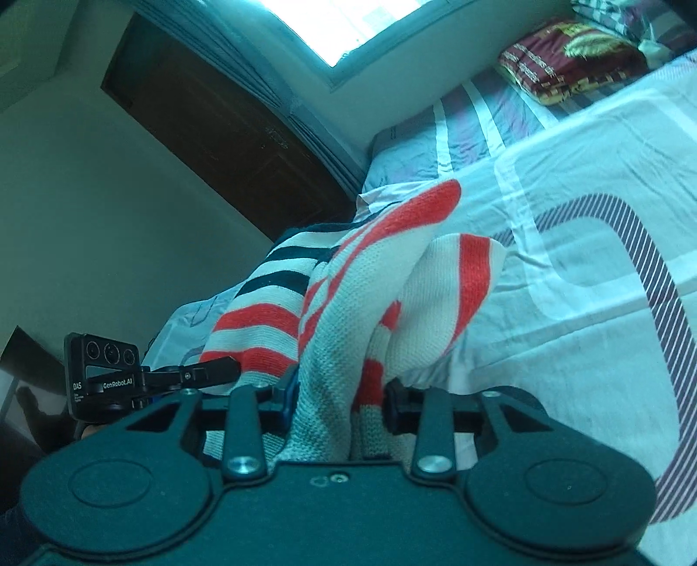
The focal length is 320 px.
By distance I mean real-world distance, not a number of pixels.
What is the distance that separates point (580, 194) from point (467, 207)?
0.134 meters

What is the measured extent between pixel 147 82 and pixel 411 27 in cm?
170.7

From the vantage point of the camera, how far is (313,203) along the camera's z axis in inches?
85.97

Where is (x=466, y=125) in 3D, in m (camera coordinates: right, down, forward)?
(0.474, -0.682, 1.079)

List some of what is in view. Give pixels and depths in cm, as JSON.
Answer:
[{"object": "bed", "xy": [566, 270], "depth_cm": 21.0}]

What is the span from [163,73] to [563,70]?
2180 mm

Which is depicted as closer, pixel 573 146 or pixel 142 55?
pixel 573 146

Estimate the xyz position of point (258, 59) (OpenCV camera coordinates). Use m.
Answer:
(-0.476, -1.287, 1.348)

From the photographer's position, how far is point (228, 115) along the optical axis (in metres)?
1.729

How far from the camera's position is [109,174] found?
1645 mm

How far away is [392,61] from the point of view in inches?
53.42

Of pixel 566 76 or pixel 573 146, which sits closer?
pixel 573 146

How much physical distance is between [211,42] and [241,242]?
58.21 inches

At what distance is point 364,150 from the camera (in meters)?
1.772

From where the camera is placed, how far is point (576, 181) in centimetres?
23.9

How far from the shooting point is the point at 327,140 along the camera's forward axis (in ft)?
5.448

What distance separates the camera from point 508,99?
3.194 ft

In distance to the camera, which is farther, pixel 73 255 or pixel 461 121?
pixel 73 255
